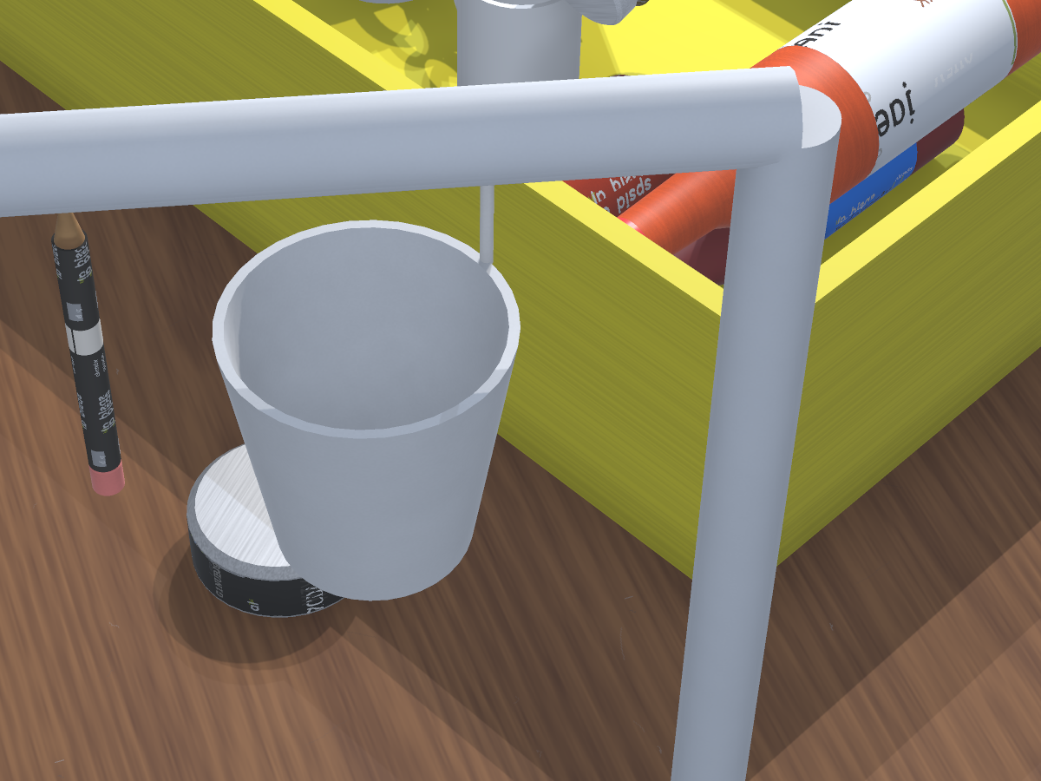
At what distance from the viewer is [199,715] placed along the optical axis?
41.83 inches

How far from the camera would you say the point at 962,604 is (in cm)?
111.2

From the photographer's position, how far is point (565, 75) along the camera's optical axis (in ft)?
4.26

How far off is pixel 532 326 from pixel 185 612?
20.2 cm

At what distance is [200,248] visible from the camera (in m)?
1.26

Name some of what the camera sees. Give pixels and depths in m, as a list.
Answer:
- pen (88,354): 0.664 m

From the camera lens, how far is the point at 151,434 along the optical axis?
3.855 ft

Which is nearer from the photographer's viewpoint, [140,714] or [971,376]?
[140,714]

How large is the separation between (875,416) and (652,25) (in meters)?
0.36

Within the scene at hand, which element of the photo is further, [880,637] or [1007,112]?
[1007,112]

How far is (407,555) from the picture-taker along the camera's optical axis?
0.67 metres

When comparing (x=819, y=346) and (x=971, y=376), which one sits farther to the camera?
(x=971, y=376)

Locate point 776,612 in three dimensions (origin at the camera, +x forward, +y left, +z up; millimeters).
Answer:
(1107, -116, -100)

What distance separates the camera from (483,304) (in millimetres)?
665

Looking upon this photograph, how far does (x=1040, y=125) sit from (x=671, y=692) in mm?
298

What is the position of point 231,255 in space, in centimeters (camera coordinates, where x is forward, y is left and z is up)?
(126.1, 14.9, 7.0)

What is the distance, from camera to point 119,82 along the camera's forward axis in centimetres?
127.5

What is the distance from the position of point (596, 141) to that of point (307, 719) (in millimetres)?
499
